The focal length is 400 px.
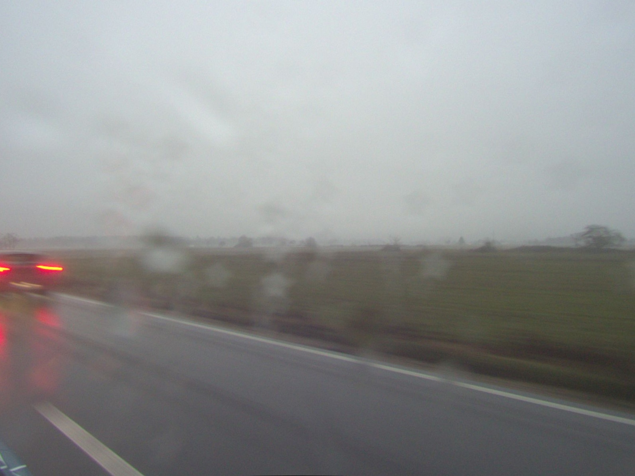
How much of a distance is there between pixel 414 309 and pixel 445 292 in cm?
597

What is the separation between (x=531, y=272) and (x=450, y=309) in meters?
25.3

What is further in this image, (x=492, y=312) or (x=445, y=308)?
(x=445, y=308)

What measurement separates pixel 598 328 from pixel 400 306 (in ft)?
21.8

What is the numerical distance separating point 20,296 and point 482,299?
17339 millimetres

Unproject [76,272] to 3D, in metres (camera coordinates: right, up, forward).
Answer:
(-6.29, -0.88, 10.03)

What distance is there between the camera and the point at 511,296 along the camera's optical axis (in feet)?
64.9

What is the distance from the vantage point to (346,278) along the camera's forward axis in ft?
103

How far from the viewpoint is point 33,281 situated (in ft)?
30.4

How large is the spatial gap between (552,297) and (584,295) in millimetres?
2096

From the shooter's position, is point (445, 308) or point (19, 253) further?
point (445, 308)

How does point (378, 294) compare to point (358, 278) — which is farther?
point (358, 278)

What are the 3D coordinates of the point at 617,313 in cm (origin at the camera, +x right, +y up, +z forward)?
(1036, -256, 1420)

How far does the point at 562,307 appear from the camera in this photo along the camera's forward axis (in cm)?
1579

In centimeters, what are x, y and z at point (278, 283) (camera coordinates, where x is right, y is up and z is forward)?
(-266, -298, 2688)

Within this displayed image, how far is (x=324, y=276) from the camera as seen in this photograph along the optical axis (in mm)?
34153

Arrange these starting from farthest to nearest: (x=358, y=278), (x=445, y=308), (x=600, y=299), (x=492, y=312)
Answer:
(x=358, y=278) → (x=600, y=299) → (x=445, y=308) → (x=492, y=312)

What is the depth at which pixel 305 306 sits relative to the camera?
16.5m

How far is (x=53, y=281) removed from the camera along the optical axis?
31.3 ft

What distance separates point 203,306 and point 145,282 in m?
13.8

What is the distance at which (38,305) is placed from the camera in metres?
9.20

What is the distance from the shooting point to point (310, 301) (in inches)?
723

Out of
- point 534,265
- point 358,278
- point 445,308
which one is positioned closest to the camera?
point 445,308
